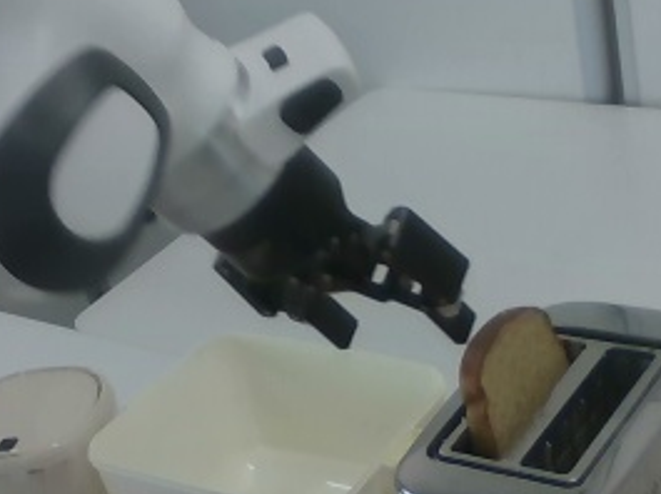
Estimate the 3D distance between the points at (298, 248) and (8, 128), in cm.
19.4
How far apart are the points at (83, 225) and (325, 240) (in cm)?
17.7
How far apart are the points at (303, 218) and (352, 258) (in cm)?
4.4
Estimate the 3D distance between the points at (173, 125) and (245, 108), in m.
0.041
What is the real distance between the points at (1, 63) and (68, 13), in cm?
3.9
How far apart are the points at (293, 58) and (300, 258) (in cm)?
10.7
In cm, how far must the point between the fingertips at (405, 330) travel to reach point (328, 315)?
4.9
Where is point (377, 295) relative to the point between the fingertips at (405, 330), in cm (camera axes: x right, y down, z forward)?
-1.9, -1.7, -7.0
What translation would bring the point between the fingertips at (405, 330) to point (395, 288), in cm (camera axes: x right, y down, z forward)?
-0.9, -2.1, -7.2
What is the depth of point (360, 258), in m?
0.822
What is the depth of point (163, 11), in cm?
71.2
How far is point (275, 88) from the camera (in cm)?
74.8
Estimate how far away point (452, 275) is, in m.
0.830
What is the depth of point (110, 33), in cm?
68.9
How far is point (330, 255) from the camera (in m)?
0.829
